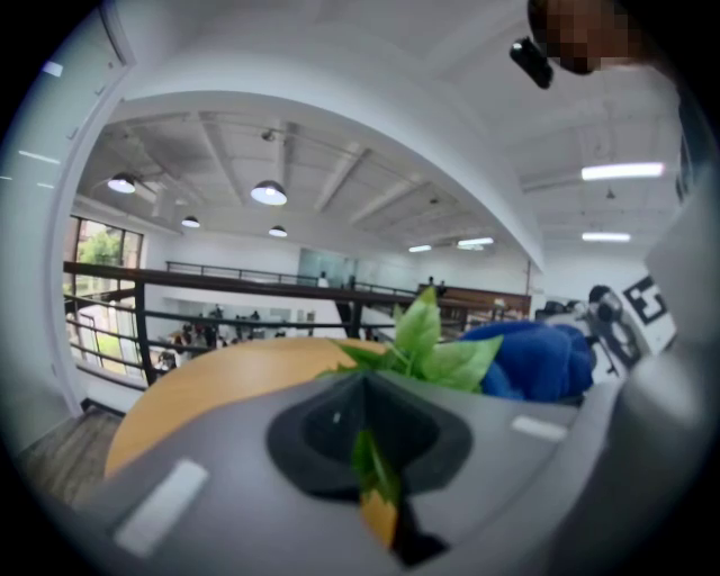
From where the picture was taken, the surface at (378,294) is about 115.7cm away.
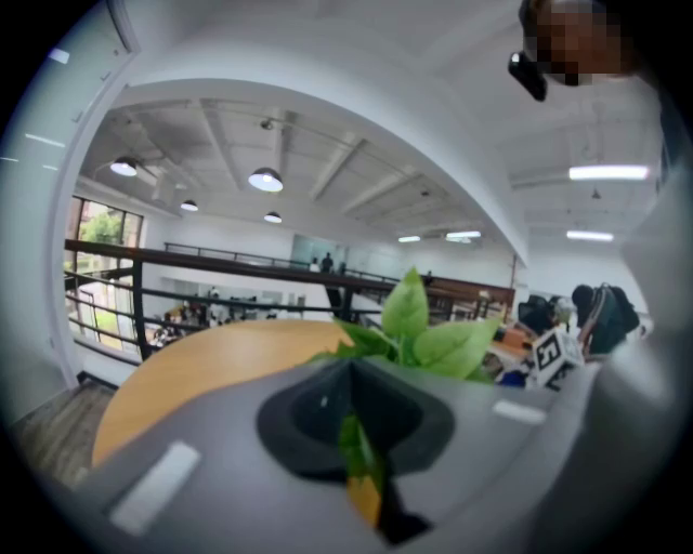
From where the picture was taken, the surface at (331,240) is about 678.4cm away.
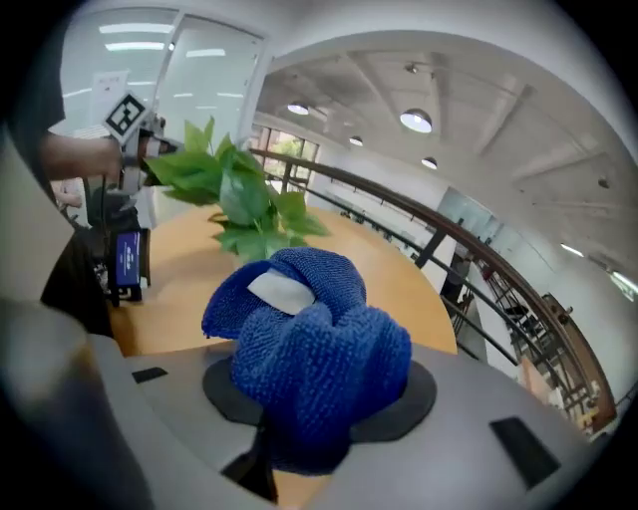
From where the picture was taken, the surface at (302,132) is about 441.8cm away.
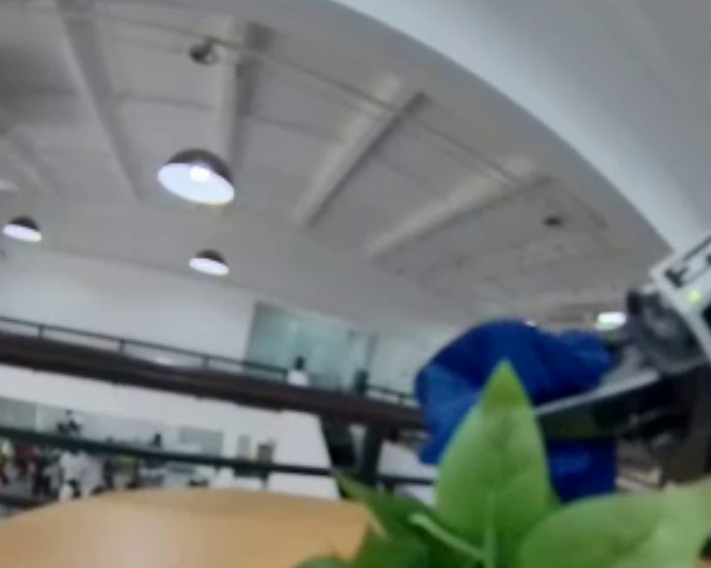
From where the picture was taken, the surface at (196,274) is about 611.3cm away.
